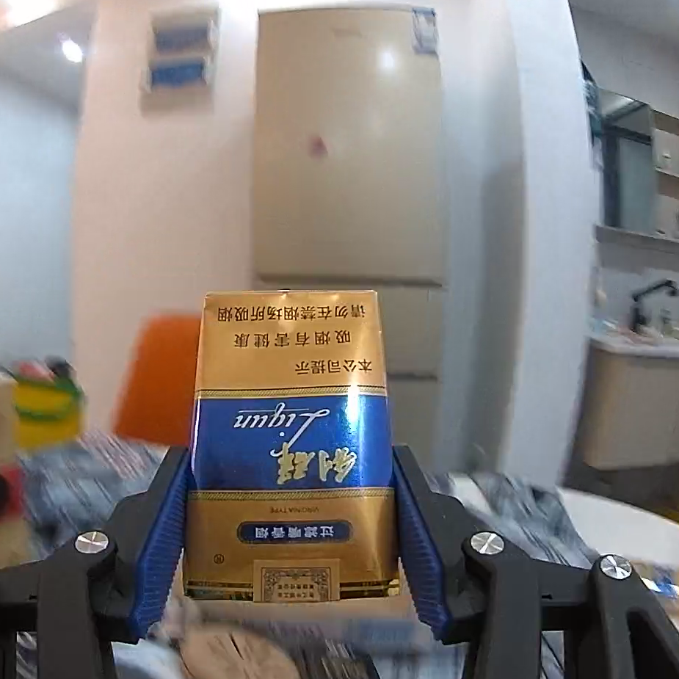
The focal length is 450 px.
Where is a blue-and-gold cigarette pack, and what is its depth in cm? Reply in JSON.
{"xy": [291, 504], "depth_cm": 10.3}
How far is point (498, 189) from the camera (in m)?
1.371
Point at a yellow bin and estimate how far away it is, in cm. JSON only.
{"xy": [51, 412], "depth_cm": 50.2}
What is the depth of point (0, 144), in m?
2.508
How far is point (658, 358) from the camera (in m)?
1.110
